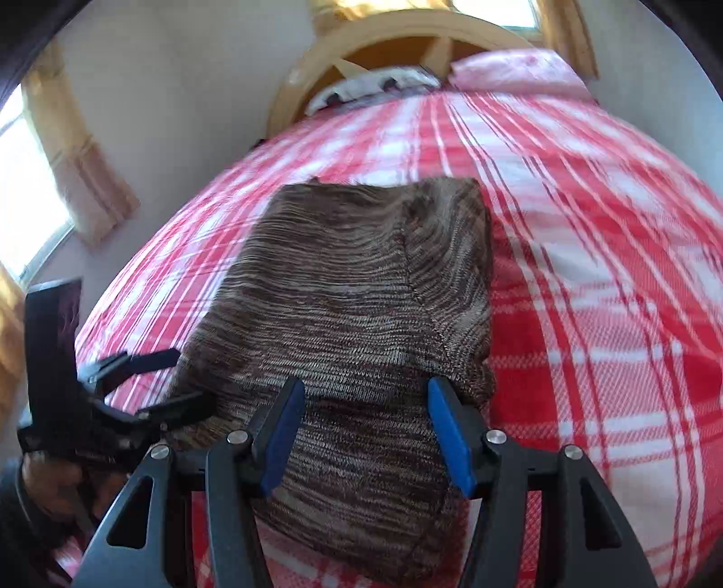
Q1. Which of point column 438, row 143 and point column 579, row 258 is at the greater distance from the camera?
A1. point column 438, row 143

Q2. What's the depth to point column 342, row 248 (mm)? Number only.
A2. 188

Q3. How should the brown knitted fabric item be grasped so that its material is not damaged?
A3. Pinch a fold gently, without pulling threads.

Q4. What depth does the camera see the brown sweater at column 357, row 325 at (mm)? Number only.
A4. 142

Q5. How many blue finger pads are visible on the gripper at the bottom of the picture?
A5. Two blue pads.

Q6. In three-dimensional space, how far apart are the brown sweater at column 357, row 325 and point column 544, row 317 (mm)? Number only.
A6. 103

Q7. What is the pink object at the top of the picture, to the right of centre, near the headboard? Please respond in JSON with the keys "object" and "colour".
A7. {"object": "pillow", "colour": "pink"}

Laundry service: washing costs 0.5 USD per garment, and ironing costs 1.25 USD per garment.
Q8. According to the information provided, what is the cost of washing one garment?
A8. Washing one garment costs 0.5 USD.

